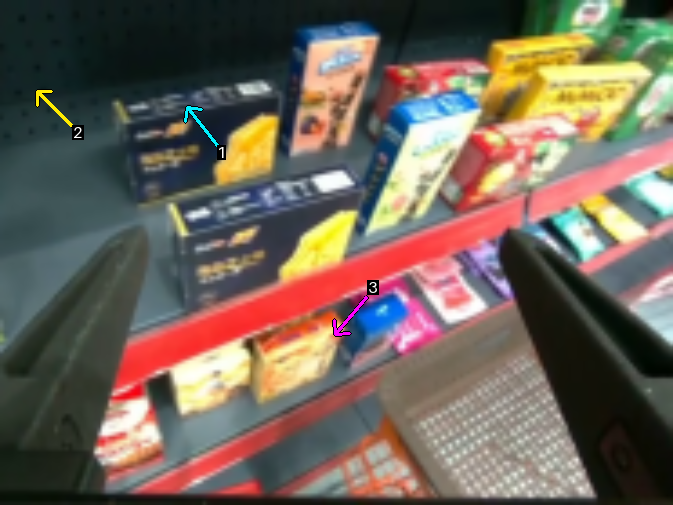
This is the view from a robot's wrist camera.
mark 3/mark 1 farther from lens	mark 3
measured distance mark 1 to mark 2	21.0 cm
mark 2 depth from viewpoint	49.3 cm
